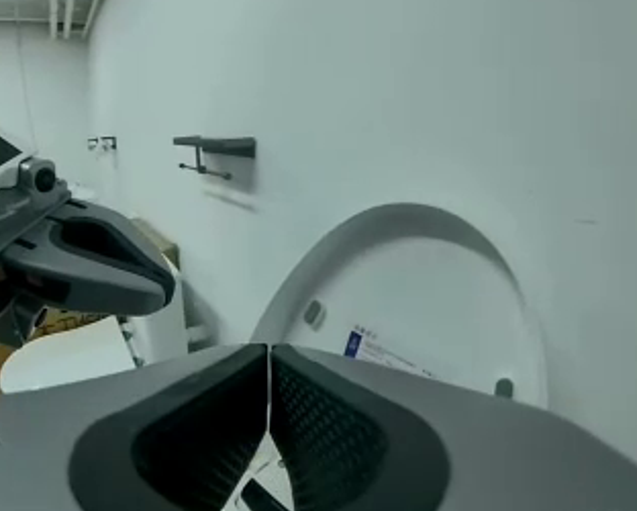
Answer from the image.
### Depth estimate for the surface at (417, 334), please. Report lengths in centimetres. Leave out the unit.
38.8

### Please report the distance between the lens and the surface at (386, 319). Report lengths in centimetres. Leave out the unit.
41.4

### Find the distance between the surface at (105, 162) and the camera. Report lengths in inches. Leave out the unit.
94.3

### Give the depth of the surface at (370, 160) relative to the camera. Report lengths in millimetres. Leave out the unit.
497

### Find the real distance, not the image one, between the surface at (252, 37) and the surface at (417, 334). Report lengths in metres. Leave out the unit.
0.721

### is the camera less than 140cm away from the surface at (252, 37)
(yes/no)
yes

